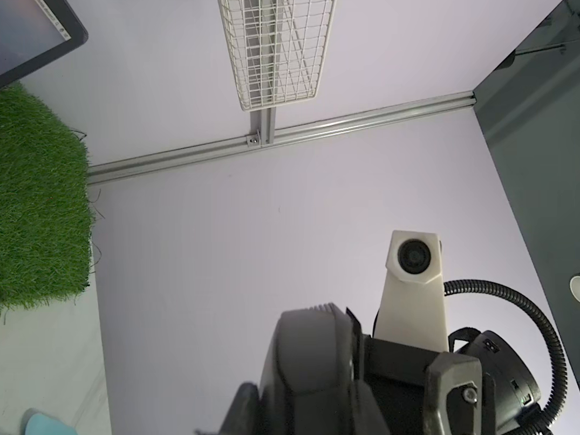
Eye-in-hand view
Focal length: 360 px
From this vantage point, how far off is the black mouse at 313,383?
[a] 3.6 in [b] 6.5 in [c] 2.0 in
a
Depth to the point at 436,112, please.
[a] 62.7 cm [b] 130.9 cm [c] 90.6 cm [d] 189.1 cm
c
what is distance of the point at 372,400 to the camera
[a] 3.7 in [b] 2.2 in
a
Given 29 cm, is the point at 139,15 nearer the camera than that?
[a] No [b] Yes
a
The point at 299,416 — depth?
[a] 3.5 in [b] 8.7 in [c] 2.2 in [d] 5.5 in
a
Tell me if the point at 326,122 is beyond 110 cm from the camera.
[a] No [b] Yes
a
